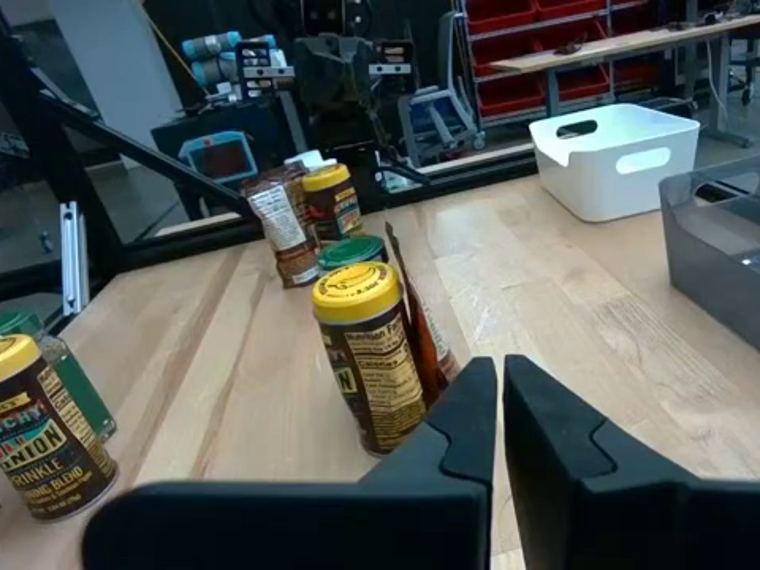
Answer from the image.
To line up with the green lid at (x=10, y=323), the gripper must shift left.
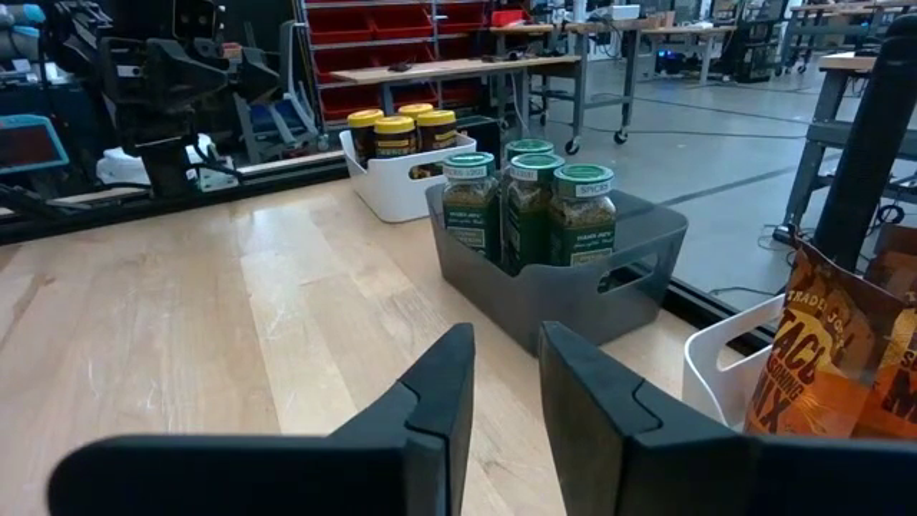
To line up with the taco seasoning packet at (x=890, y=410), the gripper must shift right.
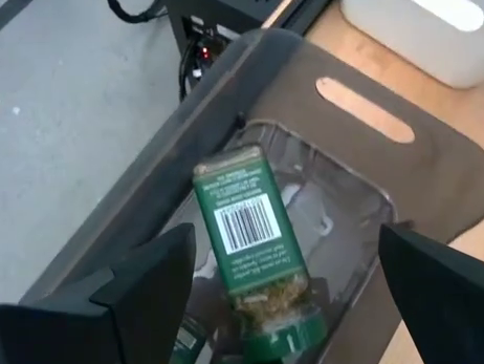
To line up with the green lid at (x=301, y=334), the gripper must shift right.
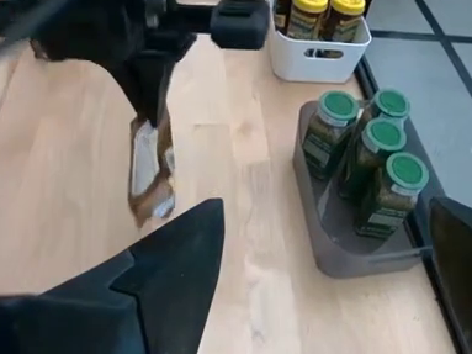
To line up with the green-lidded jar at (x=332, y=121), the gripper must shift right.
